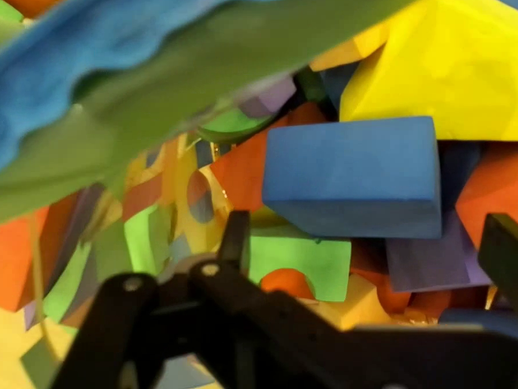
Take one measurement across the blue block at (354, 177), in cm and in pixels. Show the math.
Physical size: about 7.7 cm
Endpoints: (263, 177), (439, 177)
Apparent size = 439 - 263 = 176 px
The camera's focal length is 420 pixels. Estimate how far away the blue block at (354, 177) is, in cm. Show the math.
Depth = focal length * physical size / apparent size = 420 * 7.7 / 176 = 18.4 cm
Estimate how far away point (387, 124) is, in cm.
18.3
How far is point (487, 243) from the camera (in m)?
0.154
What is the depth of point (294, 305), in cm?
9.2
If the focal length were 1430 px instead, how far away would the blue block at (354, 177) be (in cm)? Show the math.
Depth = focal length * physical size / apparent size = 1430 * 7.7 / 176 = 62.6 cm
